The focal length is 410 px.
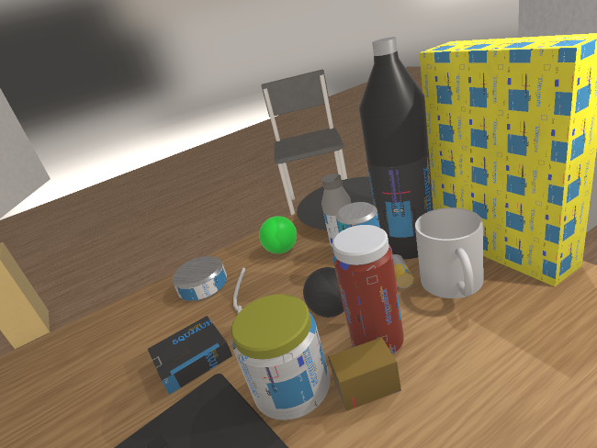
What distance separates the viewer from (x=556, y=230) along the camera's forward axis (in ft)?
1.591

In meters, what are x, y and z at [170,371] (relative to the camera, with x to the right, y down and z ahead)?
(-0.156, 0.179, 0.504)

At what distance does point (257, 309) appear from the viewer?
44.3 centimetres

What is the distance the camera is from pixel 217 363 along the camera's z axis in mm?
530

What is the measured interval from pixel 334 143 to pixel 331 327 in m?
2.133

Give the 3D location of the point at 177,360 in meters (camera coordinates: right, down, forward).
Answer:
(-0.151, 0.171, 0.518)

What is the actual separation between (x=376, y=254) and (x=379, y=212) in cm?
21.9

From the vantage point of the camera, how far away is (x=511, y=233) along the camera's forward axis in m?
0.542

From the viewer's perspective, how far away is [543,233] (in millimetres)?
501

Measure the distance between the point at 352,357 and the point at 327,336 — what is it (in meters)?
0.100

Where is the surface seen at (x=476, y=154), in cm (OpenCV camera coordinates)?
(23.0, -9.0, 53.7)

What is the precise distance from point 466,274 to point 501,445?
0.179m

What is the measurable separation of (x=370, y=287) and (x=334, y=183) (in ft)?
0.775

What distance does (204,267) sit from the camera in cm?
68.2

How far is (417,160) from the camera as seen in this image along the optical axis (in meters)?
0.565

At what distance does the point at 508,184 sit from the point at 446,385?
0.254 meters

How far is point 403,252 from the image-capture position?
0.634 m

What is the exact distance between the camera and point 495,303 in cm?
51.8
